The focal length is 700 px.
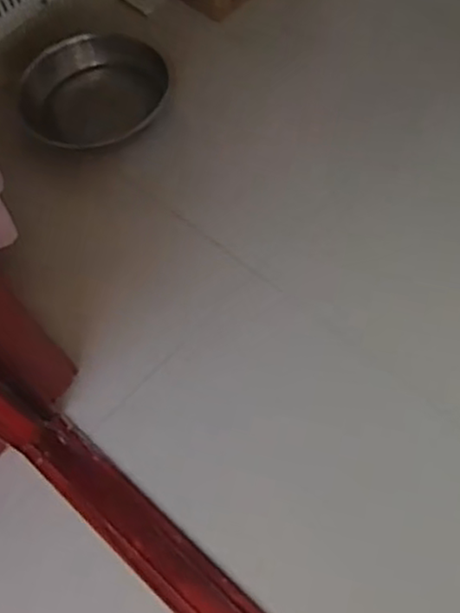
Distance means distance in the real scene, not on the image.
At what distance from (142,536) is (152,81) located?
972 mm

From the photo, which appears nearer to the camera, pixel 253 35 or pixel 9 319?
pixel 9 319

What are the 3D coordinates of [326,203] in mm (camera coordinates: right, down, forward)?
(214, -230, 1534)

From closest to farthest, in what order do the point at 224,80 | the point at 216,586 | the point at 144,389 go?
the point at 216,586, the point at 144,389, the point at 224,80

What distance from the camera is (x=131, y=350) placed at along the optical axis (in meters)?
1.36

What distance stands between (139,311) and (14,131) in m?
0.51

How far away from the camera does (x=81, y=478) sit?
1.19m

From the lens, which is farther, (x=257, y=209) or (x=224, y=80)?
(x=224, y=80)

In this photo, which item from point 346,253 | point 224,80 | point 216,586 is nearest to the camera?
point 216,586

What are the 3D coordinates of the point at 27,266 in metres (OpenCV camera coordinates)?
(-0.401, -0.081, 1.428)

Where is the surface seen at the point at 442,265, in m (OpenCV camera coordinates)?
(0.446, -0.087, 1.434)

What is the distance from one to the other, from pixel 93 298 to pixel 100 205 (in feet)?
0.74

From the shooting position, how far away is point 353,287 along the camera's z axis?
144.4 cm

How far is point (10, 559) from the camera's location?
1537 millimetres

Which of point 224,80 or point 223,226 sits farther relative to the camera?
point 224,80

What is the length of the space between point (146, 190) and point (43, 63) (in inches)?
13.95

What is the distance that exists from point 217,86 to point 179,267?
513 mm

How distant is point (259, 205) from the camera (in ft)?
5.07

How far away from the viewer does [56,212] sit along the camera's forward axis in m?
1.51

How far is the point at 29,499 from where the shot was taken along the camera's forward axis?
151.1 cm

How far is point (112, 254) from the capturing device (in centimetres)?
147.6

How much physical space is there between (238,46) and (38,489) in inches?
44.88

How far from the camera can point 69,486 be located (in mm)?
1205
